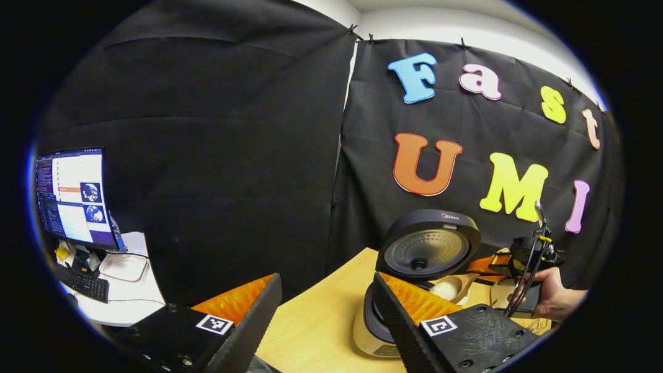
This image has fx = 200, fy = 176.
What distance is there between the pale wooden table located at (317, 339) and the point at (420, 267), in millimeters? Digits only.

323

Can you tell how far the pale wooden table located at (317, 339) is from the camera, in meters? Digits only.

0.335

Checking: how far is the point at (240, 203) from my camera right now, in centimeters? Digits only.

71.7

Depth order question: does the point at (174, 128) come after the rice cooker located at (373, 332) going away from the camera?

Yes.

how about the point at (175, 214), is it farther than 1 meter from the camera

No.

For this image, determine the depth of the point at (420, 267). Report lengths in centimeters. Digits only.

40.4

